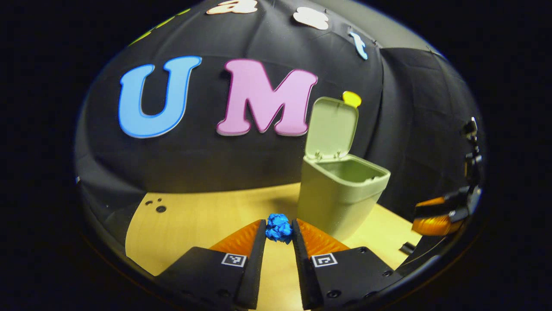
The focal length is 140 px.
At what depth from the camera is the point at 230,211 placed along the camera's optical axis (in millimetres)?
483

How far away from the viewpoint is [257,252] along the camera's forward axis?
71 millimetres

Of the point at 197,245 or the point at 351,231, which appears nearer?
the point at 197,245

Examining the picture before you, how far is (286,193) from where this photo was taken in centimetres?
63.8

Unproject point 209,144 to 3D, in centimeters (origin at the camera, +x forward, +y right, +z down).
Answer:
(43.9, -23.2, -6.3)

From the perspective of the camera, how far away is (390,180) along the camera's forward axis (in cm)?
79.5

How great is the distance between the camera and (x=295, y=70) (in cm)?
41.2

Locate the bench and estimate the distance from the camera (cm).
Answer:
[194,220], 40.0 cm

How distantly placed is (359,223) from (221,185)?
0.55 m

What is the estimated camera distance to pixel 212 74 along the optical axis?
32.1cm

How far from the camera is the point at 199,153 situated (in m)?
0.44

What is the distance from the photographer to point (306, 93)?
471mm

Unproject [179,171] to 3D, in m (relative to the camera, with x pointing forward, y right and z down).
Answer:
(0.443, -0.377, 0.051)

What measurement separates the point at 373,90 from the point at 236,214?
106.2 centimetres

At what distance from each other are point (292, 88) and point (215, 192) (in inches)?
23.02

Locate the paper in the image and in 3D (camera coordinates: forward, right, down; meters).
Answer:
(279, 227), at (0.116, 0.003, 0.072)

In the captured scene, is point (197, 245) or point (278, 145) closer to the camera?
point (197, 245)

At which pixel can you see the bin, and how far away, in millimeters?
(338, 196), 250 millimeters

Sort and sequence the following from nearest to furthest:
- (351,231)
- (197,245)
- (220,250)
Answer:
(220,250) → (197,245) → (351,231)

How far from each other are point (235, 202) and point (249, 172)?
0.16 m
